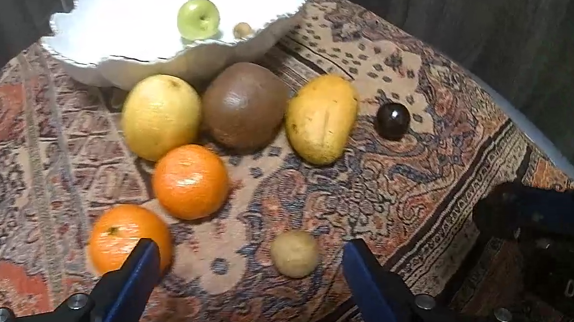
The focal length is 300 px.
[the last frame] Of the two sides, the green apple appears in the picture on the left.
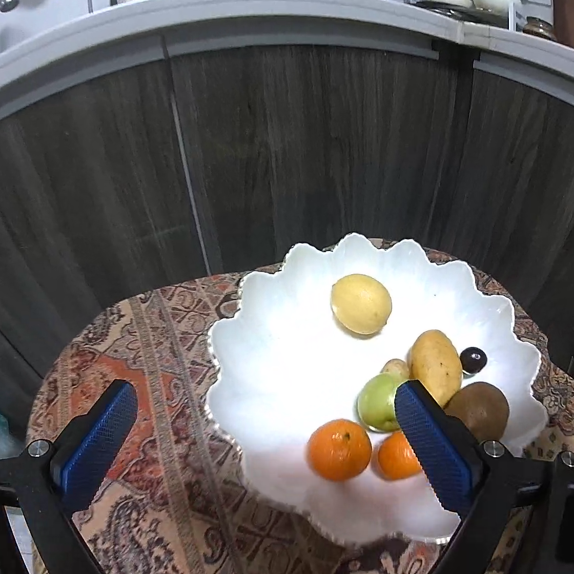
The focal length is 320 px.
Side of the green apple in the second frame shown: right.
